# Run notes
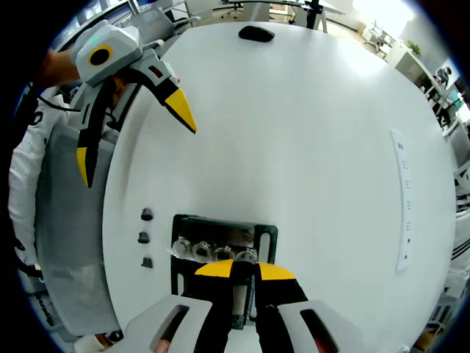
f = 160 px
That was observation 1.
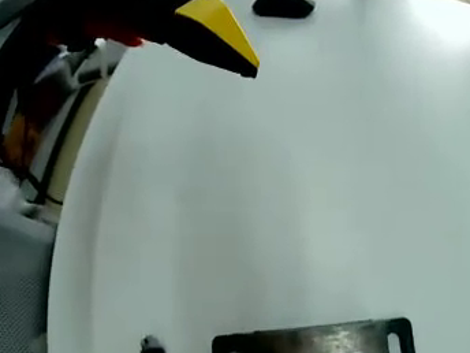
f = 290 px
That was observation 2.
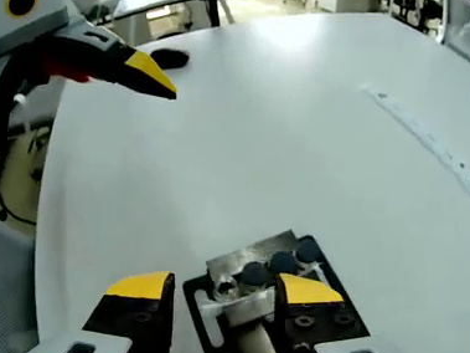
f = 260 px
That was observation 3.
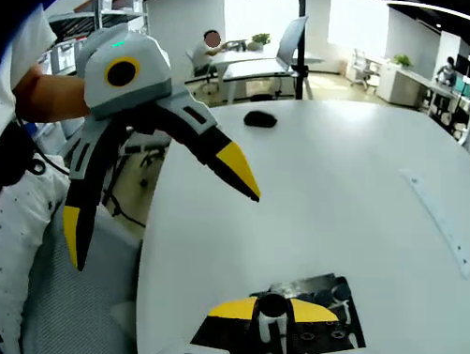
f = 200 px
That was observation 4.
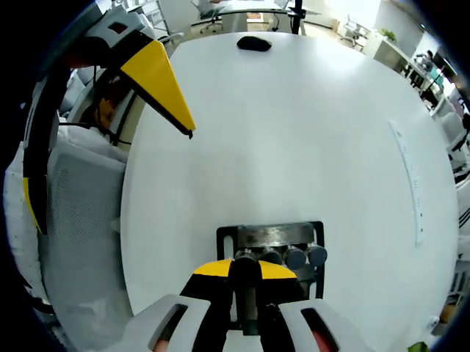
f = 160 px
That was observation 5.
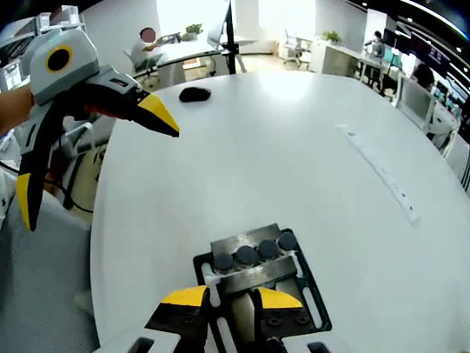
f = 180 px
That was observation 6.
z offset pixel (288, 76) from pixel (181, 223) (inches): 16.0
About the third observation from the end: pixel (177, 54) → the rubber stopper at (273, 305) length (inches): 170.0
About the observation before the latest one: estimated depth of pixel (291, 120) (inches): 8.9
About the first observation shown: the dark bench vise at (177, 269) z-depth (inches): 7.1
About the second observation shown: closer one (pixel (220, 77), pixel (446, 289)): pixel (446, 289)
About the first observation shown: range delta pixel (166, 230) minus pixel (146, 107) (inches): -1.8
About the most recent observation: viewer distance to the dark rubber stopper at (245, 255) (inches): 6.2
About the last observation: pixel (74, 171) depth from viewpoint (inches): 51.7
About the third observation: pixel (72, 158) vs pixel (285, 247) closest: pixel (285, 247)
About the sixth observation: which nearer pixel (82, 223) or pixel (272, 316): pixel (272, 316)
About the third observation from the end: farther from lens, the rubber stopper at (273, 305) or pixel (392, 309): pixel (392, 309)
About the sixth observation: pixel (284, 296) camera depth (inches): 3.1
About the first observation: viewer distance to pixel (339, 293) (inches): 6.4
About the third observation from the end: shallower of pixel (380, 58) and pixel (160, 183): pixel (160, 183)
